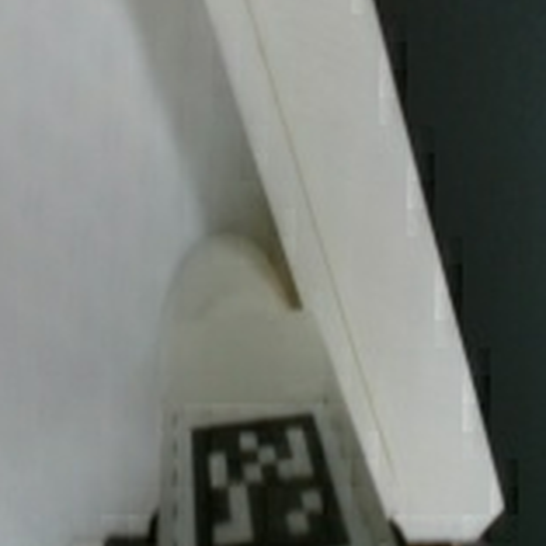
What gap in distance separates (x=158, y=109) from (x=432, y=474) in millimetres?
79

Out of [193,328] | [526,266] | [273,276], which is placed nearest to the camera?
[193,328]

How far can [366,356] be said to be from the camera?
11.9 centimetres

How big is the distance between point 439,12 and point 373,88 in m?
0.038

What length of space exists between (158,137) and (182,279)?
20 mm

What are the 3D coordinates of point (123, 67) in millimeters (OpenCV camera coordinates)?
(-34, -26, 125)

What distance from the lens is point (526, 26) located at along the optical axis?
0.463 ft

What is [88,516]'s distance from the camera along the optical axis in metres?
0.142

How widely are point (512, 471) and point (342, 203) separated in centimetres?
8.6

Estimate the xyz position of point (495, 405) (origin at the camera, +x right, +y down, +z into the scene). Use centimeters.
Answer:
(6.3, 2.1, 15.9)

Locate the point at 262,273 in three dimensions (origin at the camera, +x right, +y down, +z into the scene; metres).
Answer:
(-0.002, 0.000, 0.124)

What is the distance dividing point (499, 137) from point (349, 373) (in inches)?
2.30

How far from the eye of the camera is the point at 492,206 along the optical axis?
0.486 feet

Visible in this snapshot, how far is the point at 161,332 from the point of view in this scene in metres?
0.132

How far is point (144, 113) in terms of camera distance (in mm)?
127

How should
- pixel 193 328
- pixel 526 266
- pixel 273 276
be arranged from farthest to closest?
pixel 526 266
pixel 273 276
pixel 193 328

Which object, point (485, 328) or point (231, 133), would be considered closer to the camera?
point (231, 133)

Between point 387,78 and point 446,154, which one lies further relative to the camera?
point 446,154

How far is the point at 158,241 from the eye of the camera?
0.133 m

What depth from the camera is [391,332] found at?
4.67 inches

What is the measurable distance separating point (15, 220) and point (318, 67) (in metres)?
0.074

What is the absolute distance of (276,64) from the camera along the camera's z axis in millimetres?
105

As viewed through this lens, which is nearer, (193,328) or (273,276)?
(193,328)
